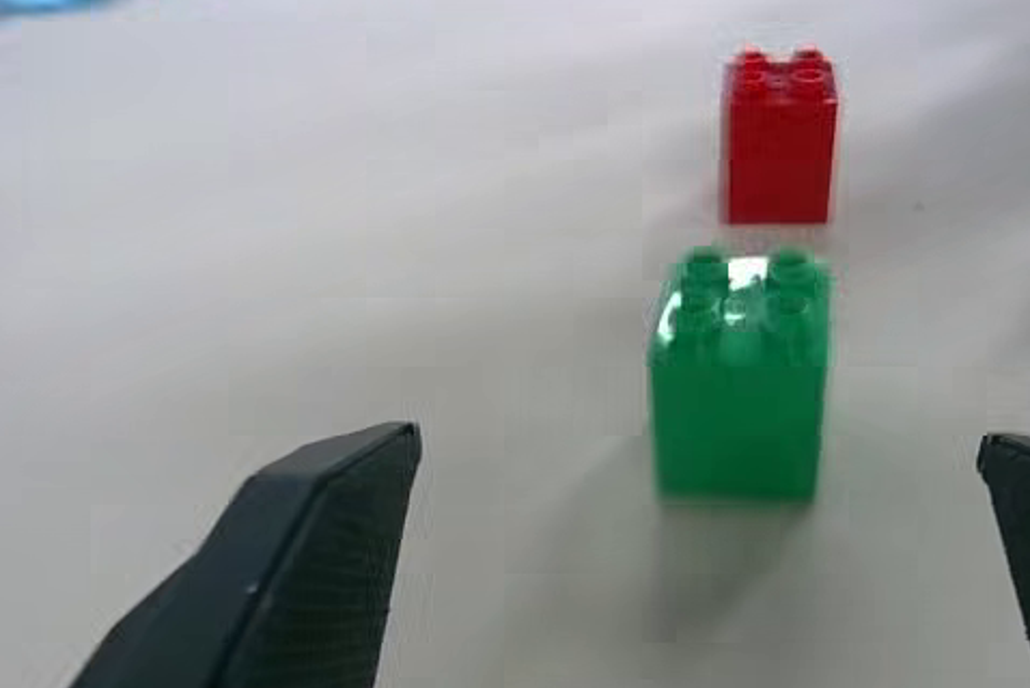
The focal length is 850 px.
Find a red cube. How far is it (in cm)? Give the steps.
Pixel: (783, 139)
Edges: (777, 222), (782, 56)
Size in pixels = √((782 − 777)² + (222 − 56)²) = 166 px
True size ≈ 5.1 cm
Distance from the camera = focal length × true size / size in pixels = 850 × 5.1 / 166 = 26.1 cm
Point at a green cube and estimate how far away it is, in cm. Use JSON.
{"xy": [742, 378], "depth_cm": 16.0}
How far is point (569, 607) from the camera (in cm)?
15.5
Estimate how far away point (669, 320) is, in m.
0.166
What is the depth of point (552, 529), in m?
0.170
